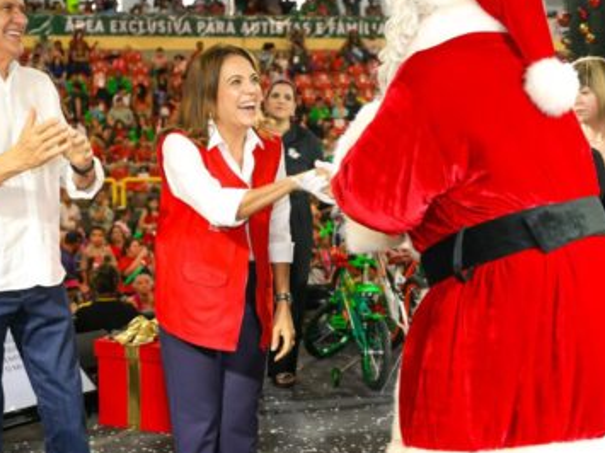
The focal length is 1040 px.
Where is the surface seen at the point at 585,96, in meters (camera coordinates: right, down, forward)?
(1.16, -0.54, 4.26)

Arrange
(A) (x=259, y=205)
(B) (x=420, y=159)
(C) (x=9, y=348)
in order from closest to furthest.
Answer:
(B) (x=420, y=159) < (A) (x=259, y=205) < (C) (x=9, y=348)

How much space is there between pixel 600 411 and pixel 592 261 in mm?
272

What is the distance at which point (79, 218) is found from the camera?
9.65 m

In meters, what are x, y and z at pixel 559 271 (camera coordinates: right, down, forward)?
(0.47, 0.08, 1.88)

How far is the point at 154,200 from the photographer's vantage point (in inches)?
416

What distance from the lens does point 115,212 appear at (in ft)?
32.6

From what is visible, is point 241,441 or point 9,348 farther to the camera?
point 9,348

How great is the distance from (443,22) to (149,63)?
15211 millimetres

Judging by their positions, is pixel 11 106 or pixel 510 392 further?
pixel 11 106

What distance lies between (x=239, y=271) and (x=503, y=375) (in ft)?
4.67

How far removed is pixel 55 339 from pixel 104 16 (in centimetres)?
1529

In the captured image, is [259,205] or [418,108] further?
[259,205]

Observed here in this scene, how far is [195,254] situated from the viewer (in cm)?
316

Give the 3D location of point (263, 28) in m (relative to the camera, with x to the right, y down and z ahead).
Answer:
(-0.69, -3.50, 18.25)

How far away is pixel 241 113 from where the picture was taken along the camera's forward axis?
10.3 feet

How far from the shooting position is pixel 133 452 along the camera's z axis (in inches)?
186

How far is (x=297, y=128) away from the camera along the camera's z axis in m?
6.07

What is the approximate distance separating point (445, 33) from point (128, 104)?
1336 cm

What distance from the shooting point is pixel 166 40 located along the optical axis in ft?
59.4

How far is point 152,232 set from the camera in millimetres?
9582

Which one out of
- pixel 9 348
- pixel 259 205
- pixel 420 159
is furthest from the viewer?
pixel 9 348

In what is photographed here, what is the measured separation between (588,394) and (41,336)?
71.0 inches
